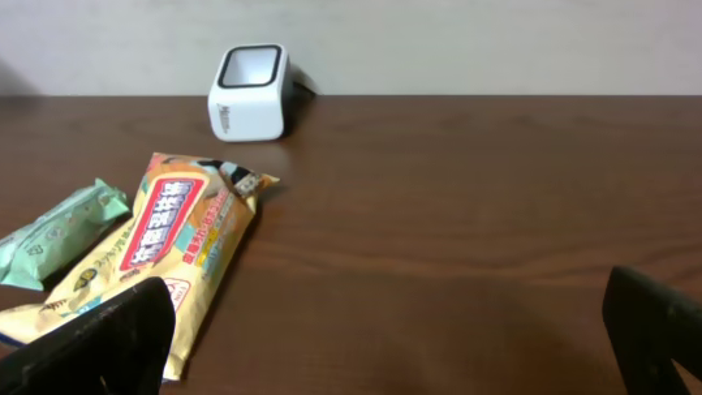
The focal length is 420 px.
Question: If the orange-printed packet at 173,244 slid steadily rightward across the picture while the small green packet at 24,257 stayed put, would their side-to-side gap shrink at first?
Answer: no

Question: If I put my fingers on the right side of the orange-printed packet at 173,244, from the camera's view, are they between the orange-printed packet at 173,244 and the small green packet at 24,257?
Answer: no

